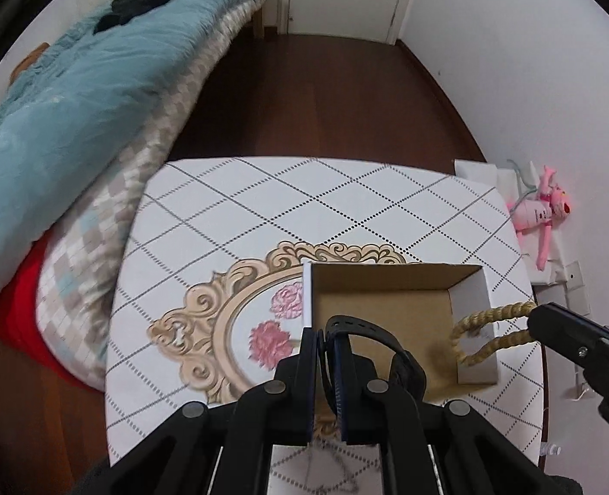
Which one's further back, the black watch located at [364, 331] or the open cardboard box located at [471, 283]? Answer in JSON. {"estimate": "open cardboard box"}
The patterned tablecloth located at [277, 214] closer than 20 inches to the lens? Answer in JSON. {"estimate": true}
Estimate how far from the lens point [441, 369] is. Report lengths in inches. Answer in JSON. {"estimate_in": 9.3}
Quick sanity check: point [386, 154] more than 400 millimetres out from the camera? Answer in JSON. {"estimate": true}
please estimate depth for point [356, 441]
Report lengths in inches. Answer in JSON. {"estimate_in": 2.4}
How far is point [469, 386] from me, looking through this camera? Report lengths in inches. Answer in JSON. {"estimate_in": 8.0}
